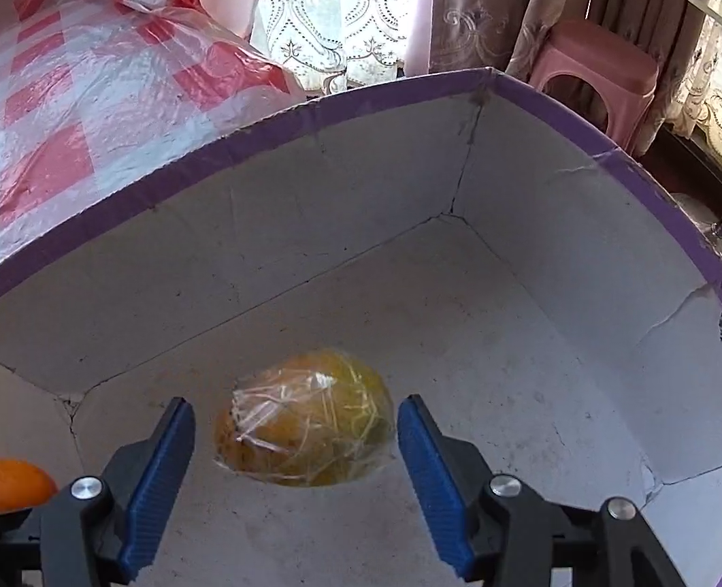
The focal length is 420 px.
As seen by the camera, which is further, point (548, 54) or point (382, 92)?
point (548, 54)

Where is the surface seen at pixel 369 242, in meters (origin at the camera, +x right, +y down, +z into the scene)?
(0.006, -0.032, 0.262)

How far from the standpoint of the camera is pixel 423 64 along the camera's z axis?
99.4 cm

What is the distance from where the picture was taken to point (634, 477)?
0.195 metres

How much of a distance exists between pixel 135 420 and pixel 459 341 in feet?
0.630

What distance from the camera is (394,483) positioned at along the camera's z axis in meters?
0.197

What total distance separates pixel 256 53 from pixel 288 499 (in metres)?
0.236

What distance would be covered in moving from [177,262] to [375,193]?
11.3 centimetres

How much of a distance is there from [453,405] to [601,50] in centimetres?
94.3

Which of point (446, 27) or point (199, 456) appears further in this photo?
point (446, 27)

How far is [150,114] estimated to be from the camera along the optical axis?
0.569 ft

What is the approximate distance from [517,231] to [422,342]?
0.090 meters

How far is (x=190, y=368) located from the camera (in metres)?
0.223

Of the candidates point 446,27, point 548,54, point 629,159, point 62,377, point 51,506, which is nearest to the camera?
point 51,506

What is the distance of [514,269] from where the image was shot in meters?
0.260

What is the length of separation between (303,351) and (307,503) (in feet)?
0.277

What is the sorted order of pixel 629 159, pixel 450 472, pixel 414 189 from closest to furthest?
pixel 450 472, pixel 629 159, pixel 414 189

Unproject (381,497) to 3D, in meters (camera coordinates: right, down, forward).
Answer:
(0.013, 0.102, 0.194)

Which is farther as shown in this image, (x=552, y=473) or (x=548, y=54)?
(x=548, y=54)

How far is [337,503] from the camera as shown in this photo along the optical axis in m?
0.191

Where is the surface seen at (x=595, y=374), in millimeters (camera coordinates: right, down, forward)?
(146, 47, 225)

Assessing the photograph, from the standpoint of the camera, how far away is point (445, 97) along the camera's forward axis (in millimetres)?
193

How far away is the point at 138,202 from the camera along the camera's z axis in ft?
0.482
